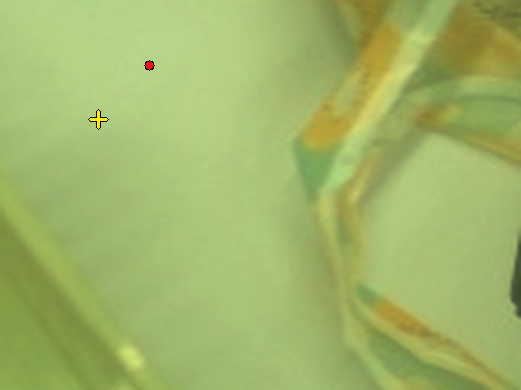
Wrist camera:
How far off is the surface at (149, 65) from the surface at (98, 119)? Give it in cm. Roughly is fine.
3 centimetres
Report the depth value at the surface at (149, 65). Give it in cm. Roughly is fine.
28 centimetres
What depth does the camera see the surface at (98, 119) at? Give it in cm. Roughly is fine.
27 centimetres
